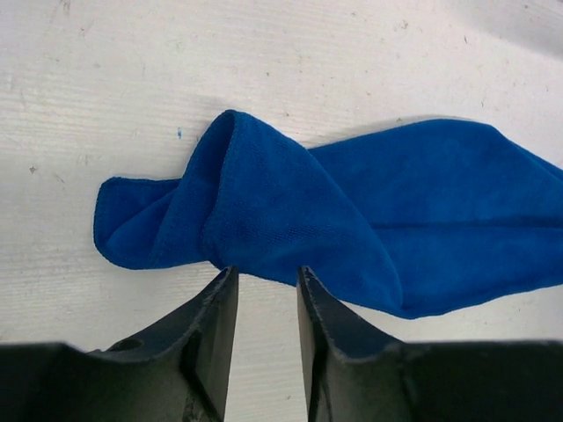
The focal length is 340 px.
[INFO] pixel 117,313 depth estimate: 20.2 cm
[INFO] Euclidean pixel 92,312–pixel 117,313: 1.3 cm
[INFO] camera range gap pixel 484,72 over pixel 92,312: 8.2 cm
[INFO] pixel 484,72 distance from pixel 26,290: 35.5 cm
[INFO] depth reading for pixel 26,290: 18.4 cm
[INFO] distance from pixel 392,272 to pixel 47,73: 23.3 cm
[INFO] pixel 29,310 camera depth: 18.6 cm
